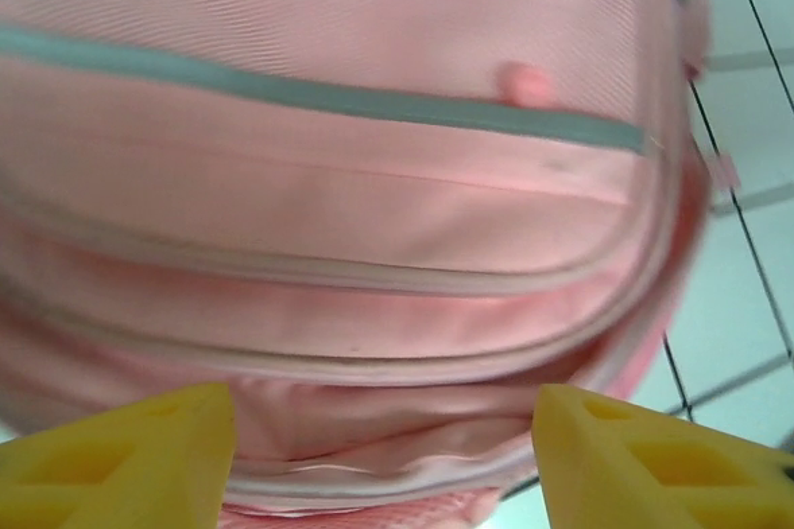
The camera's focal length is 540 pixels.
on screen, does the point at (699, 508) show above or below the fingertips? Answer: below
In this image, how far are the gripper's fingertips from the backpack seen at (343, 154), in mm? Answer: 89 mm
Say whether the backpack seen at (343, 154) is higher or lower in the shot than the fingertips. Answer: higher
